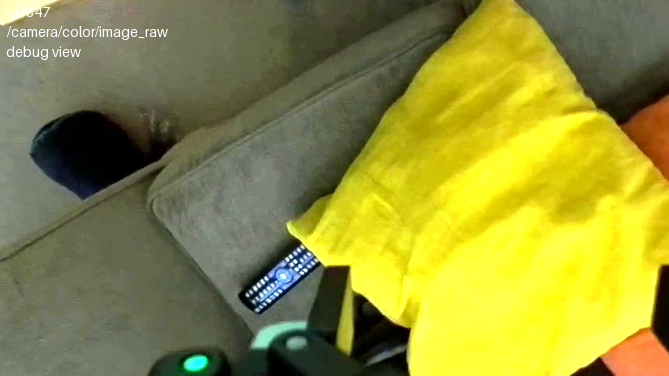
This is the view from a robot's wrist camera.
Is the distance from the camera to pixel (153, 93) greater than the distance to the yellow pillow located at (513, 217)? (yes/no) yes
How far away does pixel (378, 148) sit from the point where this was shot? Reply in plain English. 0.692 meters or so.
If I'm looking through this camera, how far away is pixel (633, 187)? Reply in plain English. Looks like 0.551 meters.
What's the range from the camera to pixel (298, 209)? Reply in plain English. The depth is 0.849 meters.
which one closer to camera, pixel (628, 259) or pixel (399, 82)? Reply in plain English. I'd say pixel (628, 259).
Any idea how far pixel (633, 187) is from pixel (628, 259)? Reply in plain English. My estimate is 0.075 meters.
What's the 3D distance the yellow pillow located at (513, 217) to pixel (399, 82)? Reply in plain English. Around 0.254 meters.
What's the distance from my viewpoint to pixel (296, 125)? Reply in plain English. Estimated at 0.802 meters.
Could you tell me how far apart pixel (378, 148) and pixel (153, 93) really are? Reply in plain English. It's about 0.793 meters.
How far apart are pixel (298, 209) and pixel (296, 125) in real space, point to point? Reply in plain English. 0.127 meters
